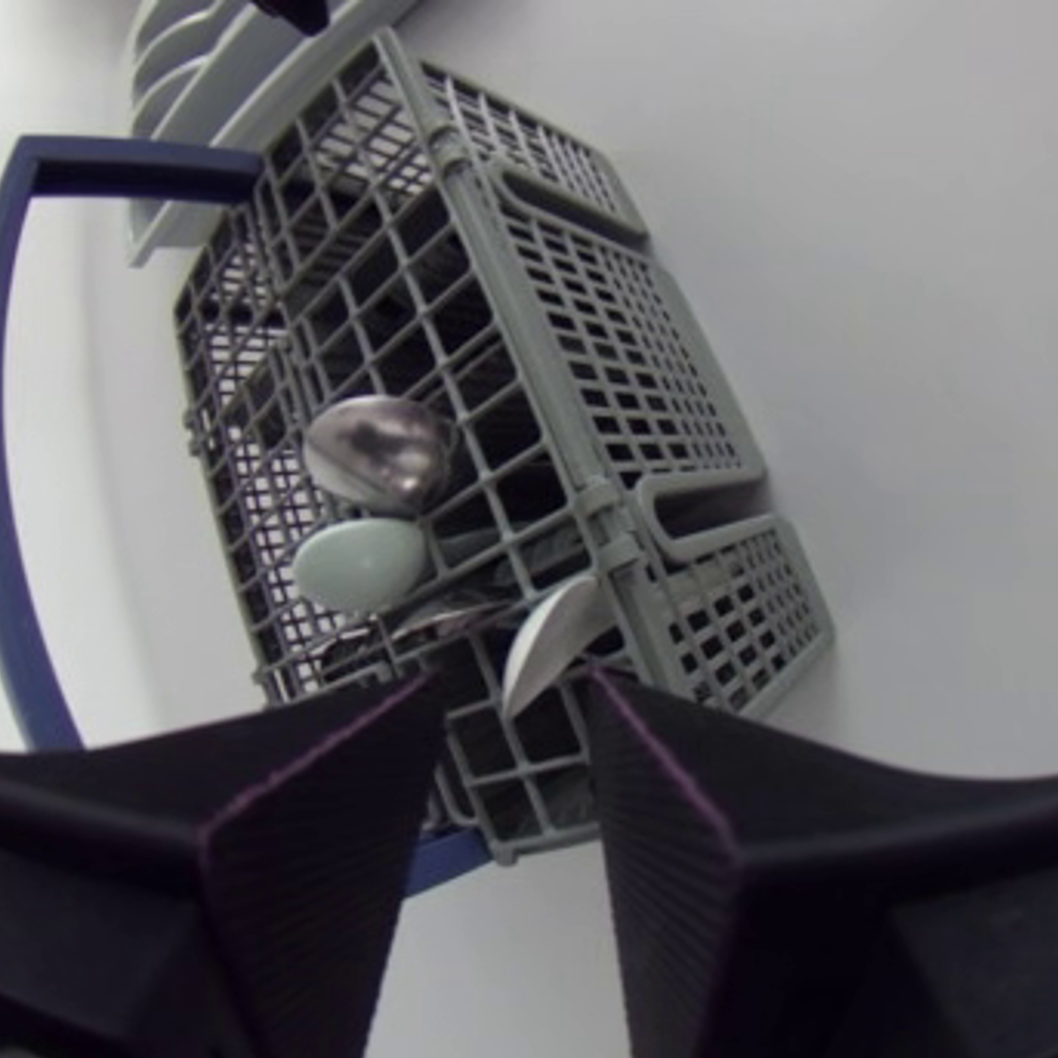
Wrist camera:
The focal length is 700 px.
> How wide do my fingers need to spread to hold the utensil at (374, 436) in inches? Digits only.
1.3
